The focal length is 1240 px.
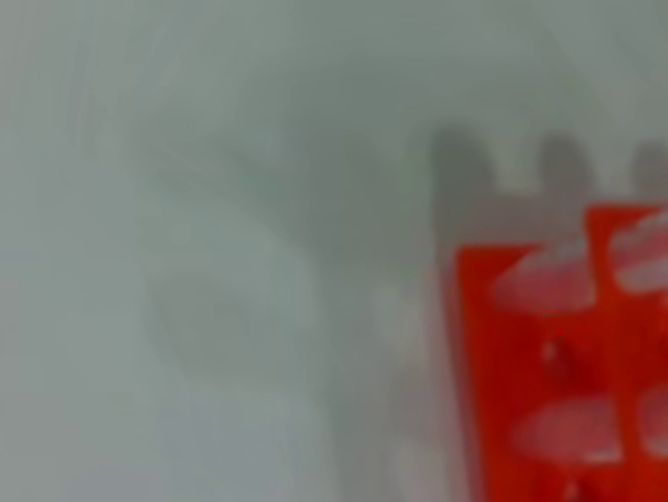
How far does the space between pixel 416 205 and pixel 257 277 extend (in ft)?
0.17

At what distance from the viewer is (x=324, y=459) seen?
0.28 metres

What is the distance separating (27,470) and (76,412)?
1.5 centimetres

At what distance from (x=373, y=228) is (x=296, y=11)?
0.184ft

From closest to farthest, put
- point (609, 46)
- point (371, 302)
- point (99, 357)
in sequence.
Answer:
point (99, 357) < point (371, 302) < point (609, 46)

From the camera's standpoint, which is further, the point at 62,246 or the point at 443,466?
the point at 443,466

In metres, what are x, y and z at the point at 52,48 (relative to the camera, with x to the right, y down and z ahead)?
(-0.059, -0.043, 0.265)

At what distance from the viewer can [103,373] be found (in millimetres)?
257

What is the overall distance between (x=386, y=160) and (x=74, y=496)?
4.46 inches

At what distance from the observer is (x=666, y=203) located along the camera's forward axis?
367mm

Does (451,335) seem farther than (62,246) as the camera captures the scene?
Yes

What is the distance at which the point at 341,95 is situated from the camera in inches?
12.05

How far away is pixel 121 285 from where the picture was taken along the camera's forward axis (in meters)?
0.26

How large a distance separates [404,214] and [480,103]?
4.4cm

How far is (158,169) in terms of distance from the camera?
0.27m

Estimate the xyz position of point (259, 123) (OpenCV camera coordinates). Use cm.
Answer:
(-1.7, -3.0, 29.1)

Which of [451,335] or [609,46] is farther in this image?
[609,46]

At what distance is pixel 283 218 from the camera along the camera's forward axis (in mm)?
289

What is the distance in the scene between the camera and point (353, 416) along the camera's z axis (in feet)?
0.95

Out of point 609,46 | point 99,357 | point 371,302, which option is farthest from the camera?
point 609,46

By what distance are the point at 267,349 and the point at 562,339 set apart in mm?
81

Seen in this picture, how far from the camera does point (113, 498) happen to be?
254mm

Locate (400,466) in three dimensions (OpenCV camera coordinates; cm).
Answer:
(1.6, 5.1, 29.5)
